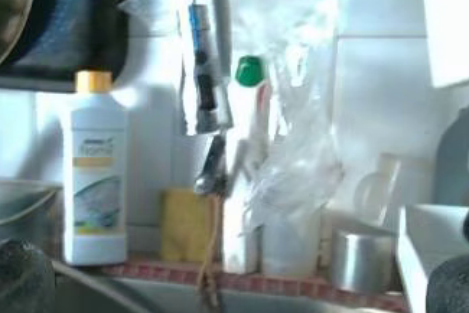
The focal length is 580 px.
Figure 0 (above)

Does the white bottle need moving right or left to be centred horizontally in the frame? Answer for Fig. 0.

right

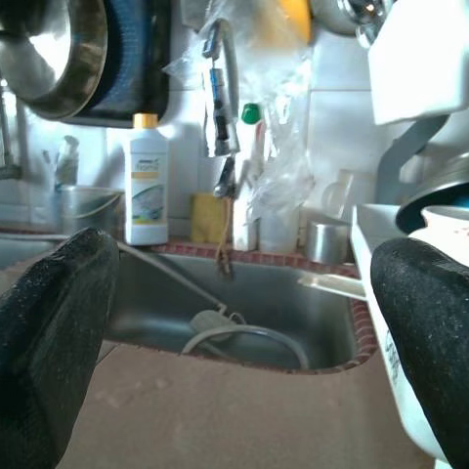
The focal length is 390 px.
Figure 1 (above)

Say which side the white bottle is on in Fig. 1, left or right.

left

